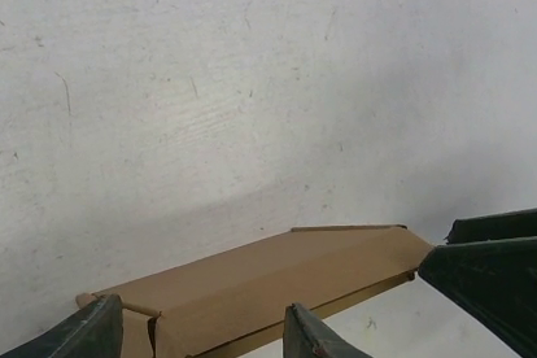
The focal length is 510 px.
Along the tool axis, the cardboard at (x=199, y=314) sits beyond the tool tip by 0.02 m.
